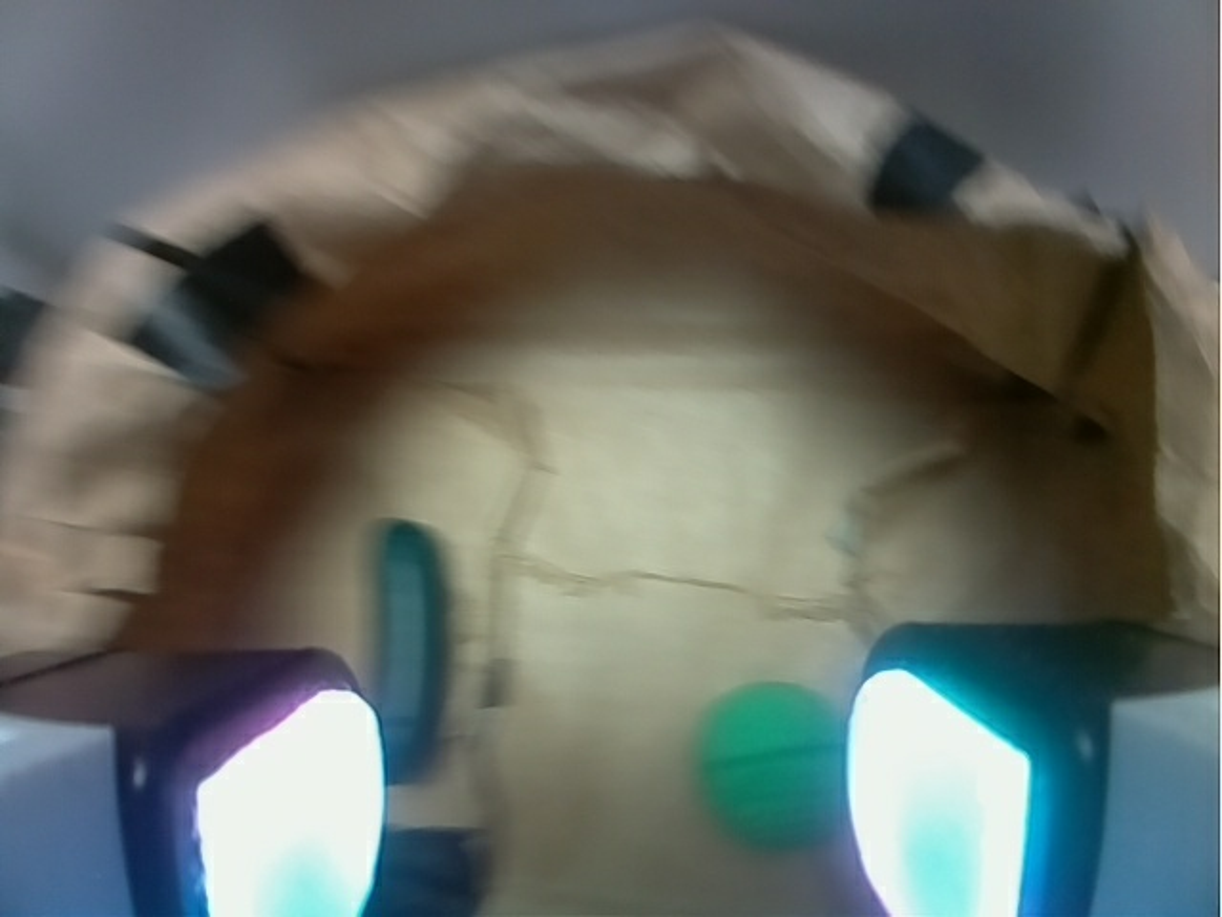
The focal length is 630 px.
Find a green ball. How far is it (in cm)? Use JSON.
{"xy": [770, 767], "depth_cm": 14.6}
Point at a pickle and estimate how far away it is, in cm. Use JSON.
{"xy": [407, 640], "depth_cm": 17.7}
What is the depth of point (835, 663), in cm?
17.5
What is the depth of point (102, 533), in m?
0.12
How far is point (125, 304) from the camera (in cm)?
12.1
